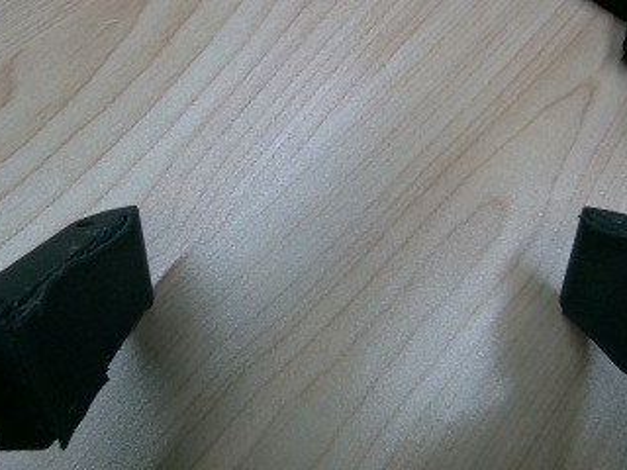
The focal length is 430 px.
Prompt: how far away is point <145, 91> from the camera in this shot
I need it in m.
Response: 0.123

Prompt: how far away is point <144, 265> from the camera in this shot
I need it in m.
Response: 0.083

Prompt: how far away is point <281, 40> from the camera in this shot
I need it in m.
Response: 0.129

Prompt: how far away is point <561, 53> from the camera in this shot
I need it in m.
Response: 0.124

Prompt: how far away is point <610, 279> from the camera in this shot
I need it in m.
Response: 0.073

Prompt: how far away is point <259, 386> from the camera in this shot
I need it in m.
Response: 0.091

